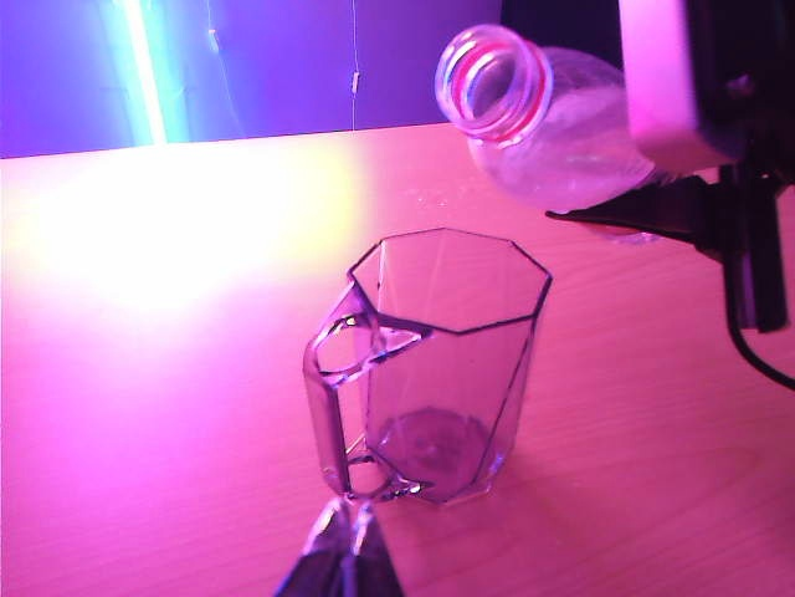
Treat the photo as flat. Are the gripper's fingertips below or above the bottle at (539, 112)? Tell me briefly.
The gripper's fingertips appear below the bottle at (539, 112) in the photo.
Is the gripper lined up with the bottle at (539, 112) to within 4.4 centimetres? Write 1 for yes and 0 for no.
0
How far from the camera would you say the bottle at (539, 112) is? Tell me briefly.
It's roughly 19.0 centimetres from the lens.
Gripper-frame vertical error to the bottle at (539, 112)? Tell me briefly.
Shift 4.2 centimetres up.
